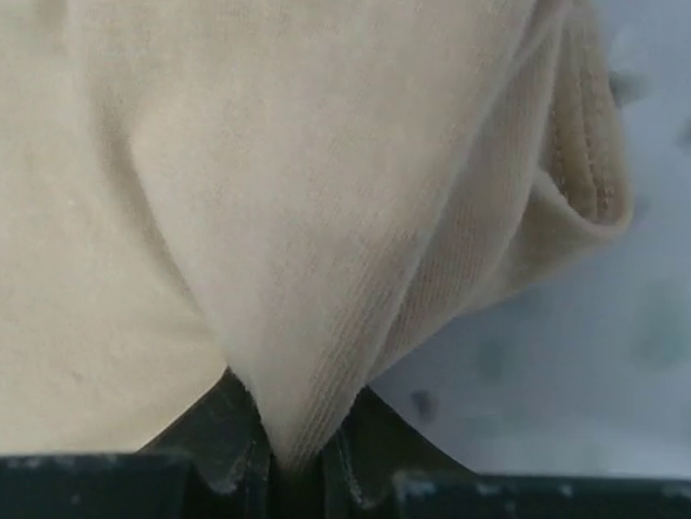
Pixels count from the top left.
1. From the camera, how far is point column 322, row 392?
I'd estimate 9 centimetres.
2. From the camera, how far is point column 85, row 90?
I'd estimate 14 centimetres.
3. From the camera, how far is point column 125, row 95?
I'd estimate 14 centimetres.
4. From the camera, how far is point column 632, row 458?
I'd estimate 15 centimetres.
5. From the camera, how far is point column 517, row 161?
I'd estimate 10 centimetres.
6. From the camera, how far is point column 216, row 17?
I'd estimate 12 centimetres.
